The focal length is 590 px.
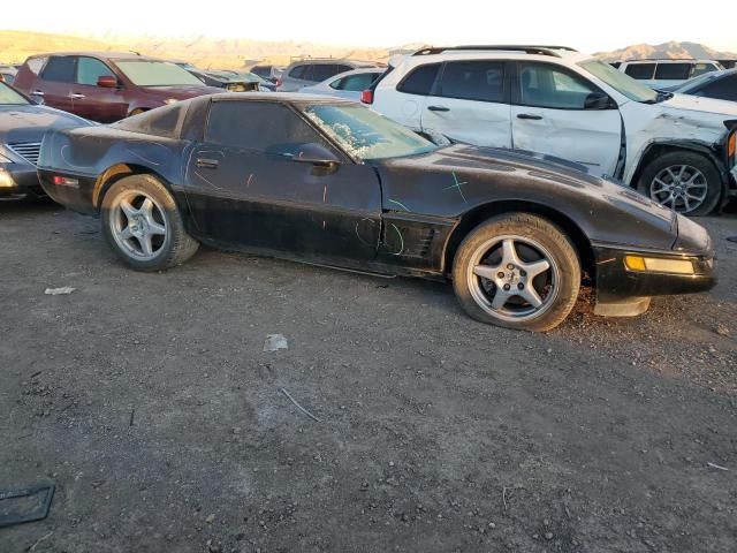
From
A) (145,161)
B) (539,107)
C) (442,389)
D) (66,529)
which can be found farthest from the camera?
(539,107)

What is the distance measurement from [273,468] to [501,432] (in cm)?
99

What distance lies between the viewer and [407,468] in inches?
92.0

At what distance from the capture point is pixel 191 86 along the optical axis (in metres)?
9.59

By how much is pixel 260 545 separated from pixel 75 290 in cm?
284

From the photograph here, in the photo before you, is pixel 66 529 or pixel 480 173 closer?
pixel 66 529

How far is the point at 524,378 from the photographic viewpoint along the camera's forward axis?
3.03 m

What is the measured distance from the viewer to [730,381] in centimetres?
300

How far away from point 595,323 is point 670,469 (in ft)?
4.62

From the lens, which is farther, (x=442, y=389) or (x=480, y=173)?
(x=480, y=173)

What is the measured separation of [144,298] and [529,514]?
9.47 ft

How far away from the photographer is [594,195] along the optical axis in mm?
3451

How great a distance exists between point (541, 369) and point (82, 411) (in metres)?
2.25

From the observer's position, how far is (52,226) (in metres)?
5.78

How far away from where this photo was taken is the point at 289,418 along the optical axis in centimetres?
265

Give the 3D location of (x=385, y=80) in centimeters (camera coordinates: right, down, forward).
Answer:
(20, -240, 725)

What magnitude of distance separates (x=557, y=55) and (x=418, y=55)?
1660mm

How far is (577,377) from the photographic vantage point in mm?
3043

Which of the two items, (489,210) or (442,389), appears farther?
(489,210)

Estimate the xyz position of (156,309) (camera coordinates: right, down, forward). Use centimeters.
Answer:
(-137, 21, 382)

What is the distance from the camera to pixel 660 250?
10.7 ft

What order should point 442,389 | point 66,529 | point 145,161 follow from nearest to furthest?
point 66,529, point 442,389, point 145,161

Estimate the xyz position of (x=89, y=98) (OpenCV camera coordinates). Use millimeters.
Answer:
(-4351, -2772, 9250)
